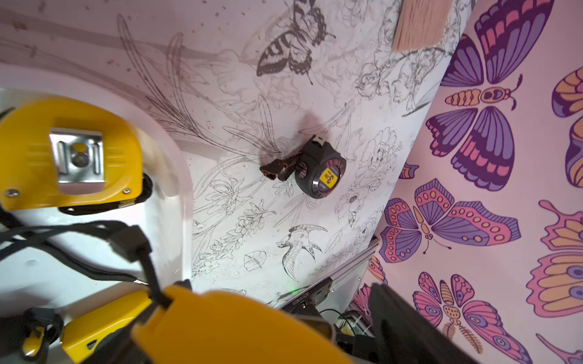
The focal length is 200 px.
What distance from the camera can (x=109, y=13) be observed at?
0.11 meters

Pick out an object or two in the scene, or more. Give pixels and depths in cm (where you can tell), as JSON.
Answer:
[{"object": "blurred yellow case", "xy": [236, 328]}, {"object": "black tape measure", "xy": [318, 172], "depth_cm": 21.4}]

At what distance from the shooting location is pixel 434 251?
0.49m

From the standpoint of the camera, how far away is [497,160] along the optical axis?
1.235 feet

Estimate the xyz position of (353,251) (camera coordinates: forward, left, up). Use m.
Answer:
(0.520, -0.179, -0.172)

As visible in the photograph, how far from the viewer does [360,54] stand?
224mm

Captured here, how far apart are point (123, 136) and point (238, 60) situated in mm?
93

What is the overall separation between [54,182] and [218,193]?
0.359 ft

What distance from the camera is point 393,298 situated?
8.7cm

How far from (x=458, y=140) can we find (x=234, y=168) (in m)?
0.46

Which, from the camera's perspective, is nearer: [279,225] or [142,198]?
[142,198]

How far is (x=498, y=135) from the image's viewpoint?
0.37 metres

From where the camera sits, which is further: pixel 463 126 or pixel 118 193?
pixel 463 126

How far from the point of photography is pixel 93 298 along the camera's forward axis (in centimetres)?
16.8

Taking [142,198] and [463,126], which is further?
[463,126]

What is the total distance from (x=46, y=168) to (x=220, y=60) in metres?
0.11

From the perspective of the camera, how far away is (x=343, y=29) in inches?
7.78

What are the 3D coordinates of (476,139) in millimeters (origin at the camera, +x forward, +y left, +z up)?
(391, -372, 70)
